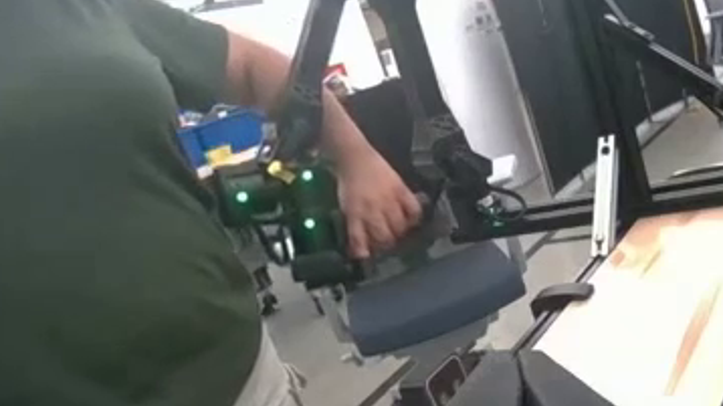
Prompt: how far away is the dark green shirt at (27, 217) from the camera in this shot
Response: roughly 52.1 cm

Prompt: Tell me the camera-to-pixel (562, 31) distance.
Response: roughly 73.7 cm

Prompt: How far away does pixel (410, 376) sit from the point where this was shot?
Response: roughly 46.1 cm

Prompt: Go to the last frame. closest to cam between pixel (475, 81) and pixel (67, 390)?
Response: pixel (67, 390)

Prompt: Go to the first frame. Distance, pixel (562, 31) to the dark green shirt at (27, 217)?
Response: roughly 55.8 cm

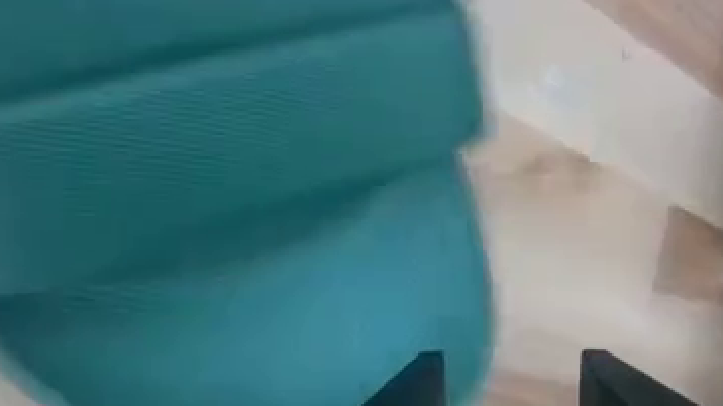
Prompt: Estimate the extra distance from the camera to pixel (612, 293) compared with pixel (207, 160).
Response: roughly 9.1 cm

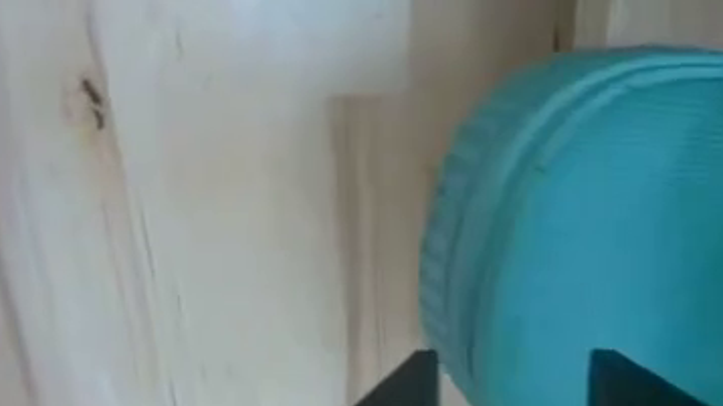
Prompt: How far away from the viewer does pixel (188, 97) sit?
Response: roughly 15.8 cm

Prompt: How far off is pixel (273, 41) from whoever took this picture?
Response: roughly 16.0 cm

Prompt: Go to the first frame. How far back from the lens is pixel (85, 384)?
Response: roughly 54.4 cm

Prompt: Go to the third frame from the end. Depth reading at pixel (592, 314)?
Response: roughly 56.5 cm

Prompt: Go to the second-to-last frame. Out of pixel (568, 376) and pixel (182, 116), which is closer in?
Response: pixel (182, 116)

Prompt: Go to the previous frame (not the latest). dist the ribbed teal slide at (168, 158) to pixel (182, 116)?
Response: roughly 0.7 cm

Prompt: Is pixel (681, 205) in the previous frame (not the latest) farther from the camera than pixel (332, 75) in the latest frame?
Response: yes

